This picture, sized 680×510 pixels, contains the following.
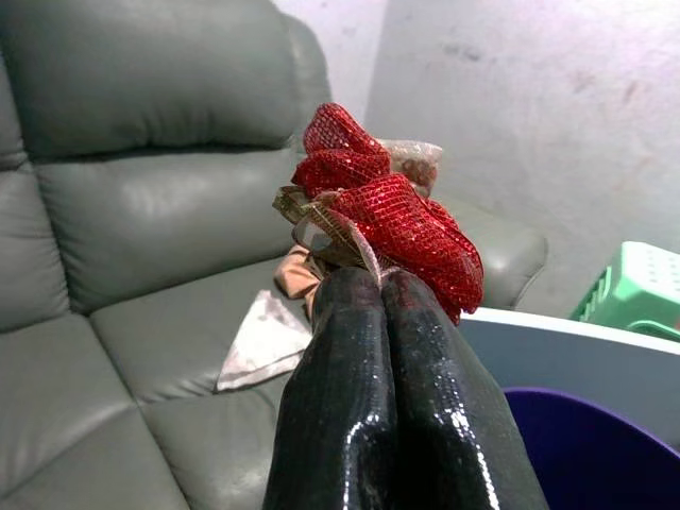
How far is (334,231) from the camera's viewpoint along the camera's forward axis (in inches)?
4.24

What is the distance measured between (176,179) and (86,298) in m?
0.270

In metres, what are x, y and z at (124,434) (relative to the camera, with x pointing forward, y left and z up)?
(0.536, 0.274, -0.225)

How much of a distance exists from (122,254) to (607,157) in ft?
3.601

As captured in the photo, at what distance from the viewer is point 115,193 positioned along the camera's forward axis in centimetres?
78.3

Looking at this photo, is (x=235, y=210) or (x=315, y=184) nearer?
(x=315, y=184)

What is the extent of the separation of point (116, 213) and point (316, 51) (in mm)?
642

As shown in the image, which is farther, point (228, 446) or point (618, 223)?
point (618, 223)

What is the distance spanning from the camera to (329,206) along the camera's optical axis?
10.7cm

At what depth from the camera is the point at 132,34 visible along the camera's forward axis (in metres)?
0.744

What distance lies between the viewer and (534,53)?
111.2cm

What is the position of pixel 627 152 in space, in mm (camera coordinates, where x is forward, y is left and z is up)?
(1007, -666, 239)

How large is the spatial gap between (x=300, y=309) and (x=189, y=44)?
0.526 meters

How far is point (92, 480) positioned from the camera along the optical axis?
18.79 inches

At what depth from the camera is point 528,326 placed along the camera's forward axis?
483mm

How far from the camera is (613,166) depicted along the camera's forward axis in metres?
1.033

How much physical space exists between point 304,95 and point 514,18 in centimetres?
60.3

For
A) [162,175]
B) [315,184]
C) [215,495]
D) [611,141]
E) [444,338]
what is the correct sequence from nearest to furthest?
1. [444,338]
2. [315,184]
3. [215,495]
4. [162,175]
5. [611,141]

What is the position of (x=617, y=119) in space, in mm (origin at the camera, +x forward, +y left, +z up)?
(1008, -644, 316)

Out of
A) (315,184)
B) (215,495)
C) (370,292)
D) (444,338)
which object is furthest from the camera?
(215,495)

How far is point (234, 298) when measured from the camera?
80.8 cm

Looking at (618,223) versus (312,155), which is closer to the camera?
(312,155)

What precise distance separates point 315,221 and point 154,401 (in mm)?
577
